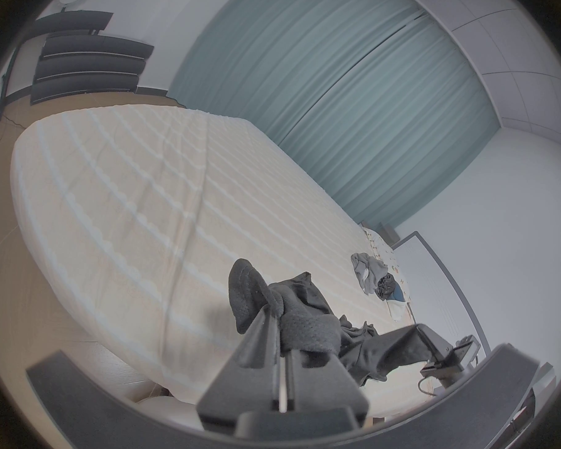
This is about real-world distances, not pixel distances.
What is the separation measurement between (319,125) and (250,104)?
2.386 ft

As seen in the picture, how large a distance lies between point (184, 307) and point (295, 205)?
0.57 metres

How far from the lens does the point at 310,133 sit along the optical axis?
1.42m

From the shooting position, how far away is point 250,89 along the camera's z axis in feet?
4.23

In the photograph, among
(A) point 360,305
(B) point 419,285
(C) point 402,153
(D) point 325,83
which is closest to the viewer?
(A) point 360,305

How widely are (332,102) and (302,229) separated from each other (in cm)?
139.2

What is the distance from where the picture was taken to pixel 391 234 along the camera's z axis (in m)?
1.66

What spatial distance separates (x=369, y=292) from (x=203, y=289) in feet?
2.21

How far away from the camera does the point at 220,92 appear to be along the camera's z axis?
1.34 metres

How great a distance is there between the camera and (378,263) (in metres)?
0.69

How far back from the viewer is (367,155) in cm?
141.1

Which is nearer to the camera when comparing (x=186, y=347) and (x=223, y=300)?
(x=186, y=347)

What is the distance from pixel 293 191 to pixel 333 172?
1002mm

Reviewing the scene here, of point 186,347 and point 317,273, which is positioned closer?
point 186,347

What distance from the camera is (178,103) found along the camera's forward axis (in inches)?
58.02

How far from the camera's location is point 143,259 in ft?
0.61

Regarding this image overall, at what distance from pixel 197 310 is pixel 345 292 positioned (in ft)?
1.60

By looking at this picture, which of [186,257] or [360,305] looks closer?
[186,257]

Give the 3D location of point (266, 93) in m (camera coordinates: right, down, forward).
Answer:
(-0.144, -1.289, 1.288)

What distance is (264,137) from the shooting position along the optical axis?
1.18 metres

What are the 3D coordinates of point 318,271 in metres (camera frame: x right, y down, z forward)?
(0.119, 0.148, 0.480)

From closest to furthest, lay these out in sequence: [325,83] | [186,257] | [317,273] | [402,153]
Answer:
[186,257] → [317,273] → [325,83] → [402,153]

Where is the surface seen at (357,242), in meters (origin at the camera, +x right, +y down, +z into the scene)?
(0.545, 0.124, 1.055)
